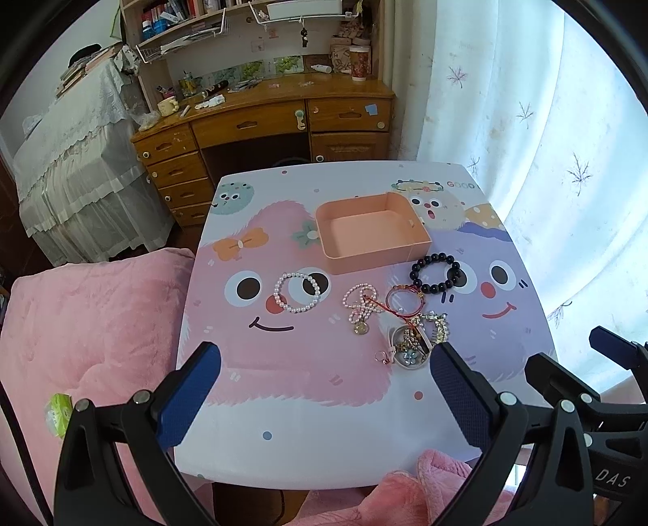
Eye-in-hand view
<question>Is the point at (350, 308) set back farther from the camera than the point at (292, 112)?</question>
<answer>no</answer>
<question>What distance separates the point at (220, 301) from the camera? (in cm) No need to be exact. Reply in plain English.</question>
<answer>I'd estimate 39 centimeters.</answer>
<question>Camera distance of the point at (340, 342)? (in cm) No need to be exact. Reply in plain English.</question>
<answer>Depth: 35 centimeters.</answer>
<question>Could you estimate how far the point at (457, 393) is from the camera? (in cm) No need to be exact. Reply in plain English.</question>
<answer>8 centimeters, roughly.</answer>
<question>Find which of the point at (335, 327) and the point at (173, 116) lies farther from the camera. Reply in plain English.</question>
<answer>The point at (173, 116) is deeper.</answer>
